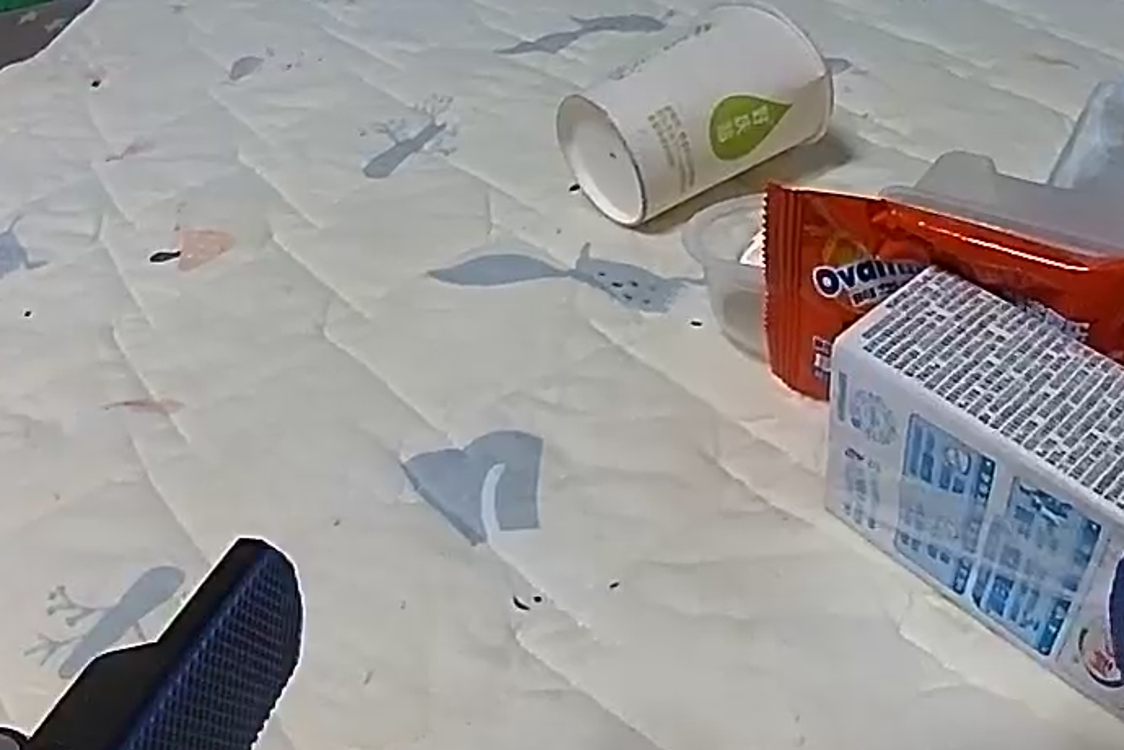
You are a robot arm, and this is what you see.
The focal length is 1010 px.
Poking the orange snack bag at (839, 255) so it moves toward the image's vertical centre line: right or left side?
right
Starting from the middle of the photo, should the arm slide right or left to avoid the paper cup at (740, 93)?
left
